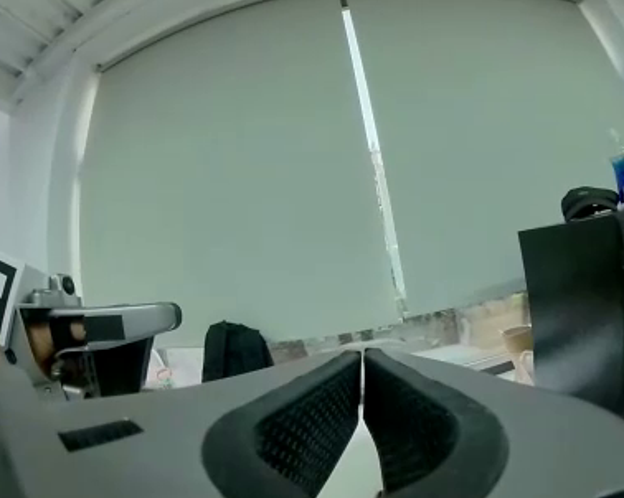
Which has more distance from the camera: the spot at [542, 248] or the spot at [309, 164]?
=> The spot at [309, 164].
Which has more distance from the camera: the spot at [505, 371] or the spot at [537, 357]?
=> The spot at [505, 371].
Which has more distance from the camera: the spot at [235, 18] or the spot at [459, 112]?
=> The spot at [235, 18].
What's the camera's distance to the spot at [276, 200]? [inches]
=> 40.3 in.
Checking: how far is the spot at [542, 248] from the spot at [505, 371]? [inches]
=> 29.3 in.
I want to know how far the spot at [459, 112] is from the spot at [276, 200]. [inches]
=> 35.1 in.
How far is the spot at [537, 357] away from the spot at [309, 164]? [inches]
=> 43.5 in.
